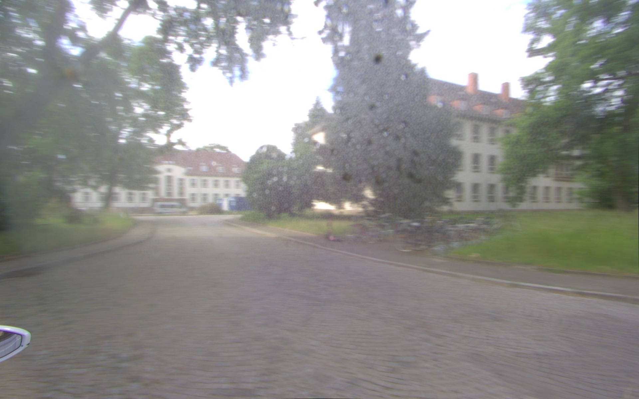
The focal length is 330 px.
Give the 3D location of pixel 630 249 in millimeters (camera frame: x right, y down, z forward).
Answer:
(7512, 1015, 7891)

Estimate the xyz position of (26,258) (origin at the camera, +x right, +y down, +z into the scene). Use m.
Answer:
(-8.42, 1.46, 9.37)

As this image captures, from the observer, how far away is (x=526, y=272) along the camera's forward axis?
25.7 ft

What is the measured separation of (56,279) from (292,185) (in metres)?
20.3

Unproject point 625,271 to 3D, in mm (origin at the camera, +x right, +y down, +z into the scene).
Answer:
(6749, 1393, 7210)

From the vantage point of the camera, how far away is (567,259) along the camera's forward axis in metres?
8.23

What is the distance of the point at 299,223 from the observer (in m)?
21.5

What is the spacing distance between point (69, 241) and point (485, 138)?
138 ft

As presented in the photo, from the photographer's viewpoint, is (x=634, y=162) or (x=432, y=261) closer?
(x=432, y=261)

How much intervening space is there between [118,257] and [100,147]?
9.50 metres

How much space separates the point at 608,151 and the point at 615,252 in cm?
1914

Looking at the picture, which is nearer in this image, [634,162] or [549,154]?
[634,162]

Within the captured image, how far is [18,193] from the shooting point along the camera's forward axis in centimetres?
1664

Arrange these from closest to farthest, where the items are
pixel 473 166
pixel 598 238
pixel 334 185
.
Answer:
pixel 598 238 → pixel 334 185 → pixel 473 166

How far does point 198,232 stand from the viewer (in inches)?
727

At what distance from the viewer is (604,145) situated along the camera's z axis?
22.1 m

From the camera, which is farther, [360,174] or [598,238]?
[360,174]

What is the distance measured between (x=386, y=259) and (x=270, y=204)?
18626mm

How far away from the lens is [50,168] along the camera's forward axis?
3162cm

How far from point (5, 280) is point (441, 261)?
10746 mm

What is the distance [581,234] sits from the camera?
896cm

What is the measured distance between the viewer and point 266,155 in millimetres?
29118

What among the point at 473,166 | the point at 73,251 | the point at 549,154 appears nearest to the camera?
the point at 73,251
